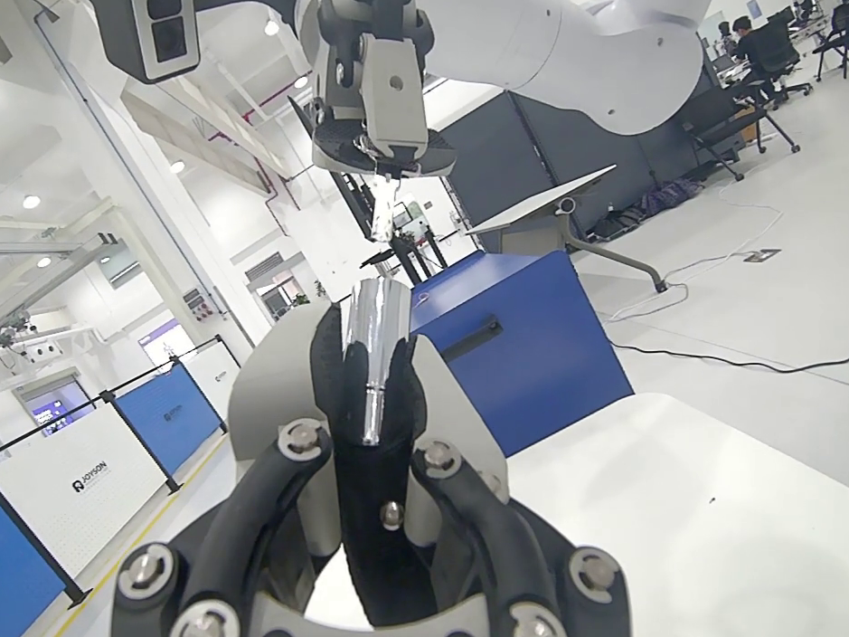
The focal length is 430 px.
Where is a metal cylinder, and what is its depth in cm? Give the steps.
Position in the image: (377, 321)
Edge pixels: (367, 444), (381, 279)
Apparent size = √((381 − 367)² + (444 − 279)²) = 166 px
Actual size ≈ 4.9 cm
Depth = focal length × actual size ÷ apparent size = 430 × 4.9 ÷ 166 = 12.7 cm
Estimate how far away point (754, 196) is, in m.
2.74
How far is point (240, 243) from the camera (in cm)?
736.4
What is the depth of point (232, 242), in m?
7.35
